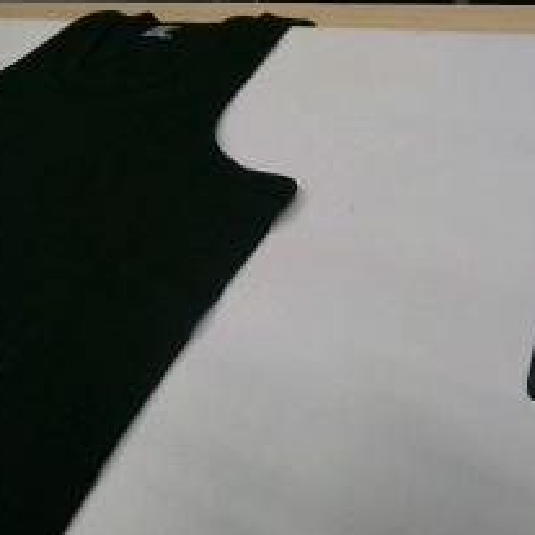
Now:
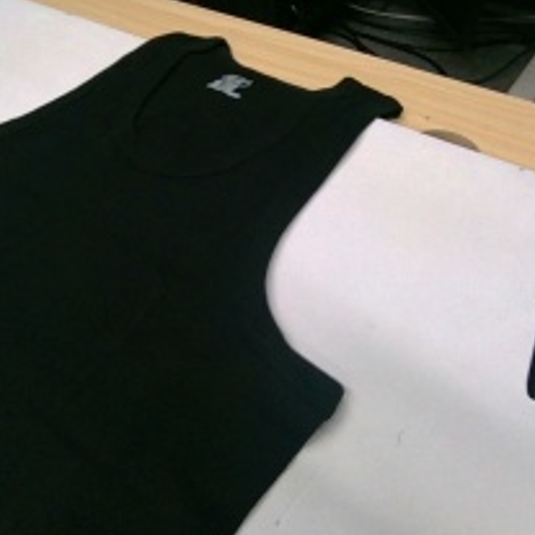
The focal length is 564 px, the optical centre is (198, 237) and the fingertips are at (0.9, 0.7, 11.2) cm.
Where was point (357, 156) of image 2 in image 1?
[281, 50]
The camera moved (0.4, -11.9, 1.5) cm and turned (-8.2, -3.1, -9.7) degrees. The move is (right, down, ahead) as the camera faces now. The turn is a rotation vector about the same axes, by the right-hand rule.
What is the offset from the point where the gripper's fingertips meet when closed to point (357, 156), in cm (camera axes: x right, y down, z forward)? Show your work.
Same point in image 1: (281, 50)
Lens distortion: small
Corrected for the turn = (281, 50) rotated by (8.2, 3.1, 9.7) degrees = (358, -26)
Disparity in y = -26 - 156 = -182 px
Pixels from centre = -26 - 237 = -263 px
Depth = (focal length * move down - pixels from centre * move ahead) / disparity = (564 * (-11.9) - (-263) * 1.5) / (-182) = (-6711.6 - (-394.5)) / (-182) = -6317.1 / (-182) = 34.7 cm
Right of the camera = (x - centre x) * depth / focal length = (357 - 198) * 34.7 / 564 = 9.8 cm
Down from the camera = (y - centre y) * depth / focal length = (156 - 237) * 34.7 / 564 = -5.0 cm
Offset = (right, down, depth) - fingertips = (9.8, -5.0, 34.7) - (0.9, 0.7, 11.2) = (8.9, -5.7, 23.5) cm
If I closed now, would that point be between the fingertips? no
